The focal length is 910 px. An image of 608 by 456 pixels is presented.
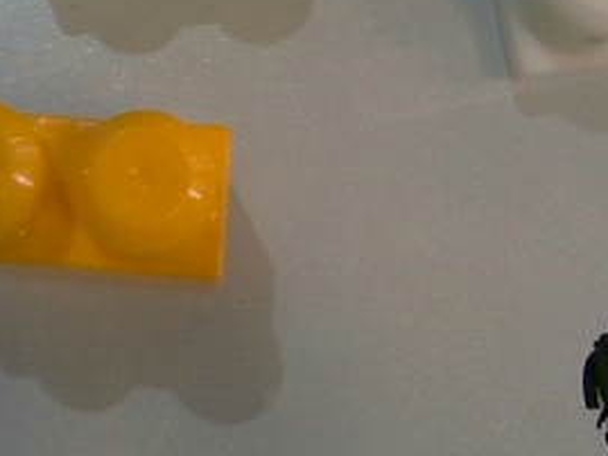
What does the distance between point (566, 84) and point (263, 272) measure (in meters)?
0.088

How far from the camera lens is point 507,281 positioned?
8.83 inches

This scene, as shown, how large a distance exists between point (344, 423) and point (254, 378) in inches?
0.89

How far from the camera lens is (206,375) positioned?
213 millimetres

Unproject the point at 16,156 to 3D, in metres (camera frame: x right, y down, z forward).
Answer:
(-0.051, -0.013, 0.156)

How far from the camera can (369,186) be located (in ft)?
0.736

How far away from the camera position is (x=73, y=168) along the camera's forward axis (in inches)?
6.35

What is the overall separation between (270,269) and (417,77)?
61 millimetres

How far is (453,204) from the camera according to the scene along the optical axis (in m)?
0.226

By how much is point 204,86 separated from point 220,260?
6.4 cm

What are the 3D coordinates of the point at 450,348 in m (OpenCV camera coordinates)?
(0.033, 0.027, 0.220)

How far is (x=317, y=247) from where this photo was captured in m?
0.220

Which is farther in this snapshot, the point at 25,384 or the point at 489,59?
the point at 489,59

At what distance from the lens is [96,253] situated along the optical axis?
6.78 inches

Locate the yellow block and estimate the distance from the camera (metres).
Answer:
[71, 190], 0.171 metres

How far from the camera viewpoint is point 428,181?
0.226 m
